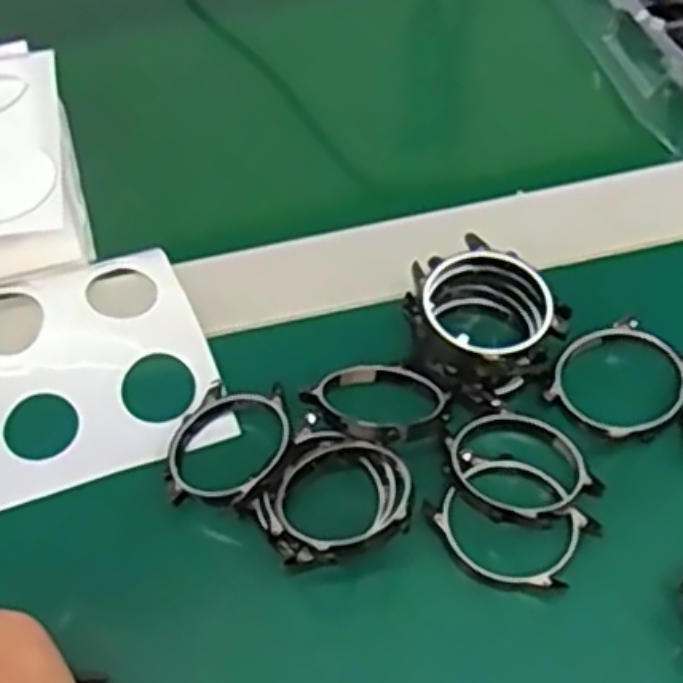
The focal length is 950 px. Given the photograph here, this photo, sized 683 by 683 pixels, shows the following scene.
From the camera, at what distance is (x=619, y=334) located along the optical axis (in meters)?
0.370

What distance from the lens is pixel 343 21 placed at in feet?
2.018

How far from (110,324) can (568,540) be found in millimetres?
187

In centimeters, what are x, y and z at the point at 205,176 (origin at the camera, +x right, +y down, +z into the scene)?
(-9.3, -11.1, 64.0)

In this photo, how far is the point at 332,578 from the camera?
1.053 feet

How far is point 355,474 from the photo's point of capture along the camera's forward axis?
1.123 ft

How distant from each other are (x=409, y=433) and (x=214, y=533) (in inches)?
2.99

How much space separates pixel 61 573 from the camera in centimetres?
31.0

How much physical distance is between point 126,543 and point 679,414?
200 millimetres

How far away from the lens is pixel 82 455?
344mm

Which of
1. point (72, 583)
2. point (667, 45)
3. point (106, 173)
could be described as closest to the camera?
point (72, 583)

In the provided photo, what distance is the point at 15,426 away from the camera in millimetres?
346

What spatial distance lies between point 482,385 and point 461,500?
44mm

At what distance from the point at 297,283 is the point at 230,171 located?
0.279 metres

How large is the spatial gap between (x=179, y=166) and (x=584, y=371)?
0.352 meters

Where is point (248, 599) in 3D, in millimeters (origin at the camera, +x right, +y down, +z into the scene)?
(-32, 87, 315)

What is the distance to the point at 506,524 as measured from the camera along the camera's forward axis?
1.056 ft

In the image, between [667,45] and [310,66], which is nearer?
[667,45]

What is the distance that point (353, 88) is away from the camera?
25.47 inches

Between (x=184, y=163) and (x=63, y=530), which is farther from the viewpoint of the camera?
(x=184, y=163)

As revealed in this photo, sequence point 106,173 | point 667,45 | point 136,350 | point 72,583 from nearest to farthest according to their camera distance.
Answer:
point 72,583
point 136,350
point 667,45
point 106,173

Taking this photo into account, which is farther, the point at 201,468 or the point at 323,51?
the point at 323,51

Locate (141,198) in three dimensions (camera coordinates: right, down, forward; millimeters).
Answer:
(-134, -95, 625)
